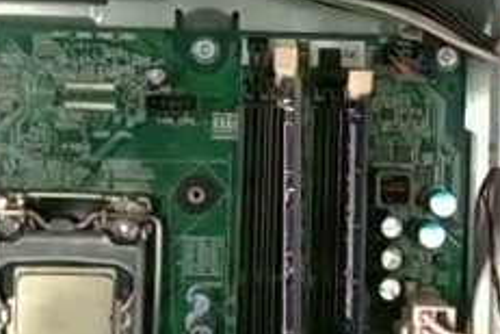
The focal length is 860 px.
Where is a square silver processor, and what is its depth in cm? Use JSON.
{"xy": [63, 311], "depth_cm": 25.1}
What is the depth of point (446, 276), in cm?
25.8
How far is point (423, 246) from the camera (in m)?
0.25
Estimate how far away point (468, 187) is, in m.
0.27
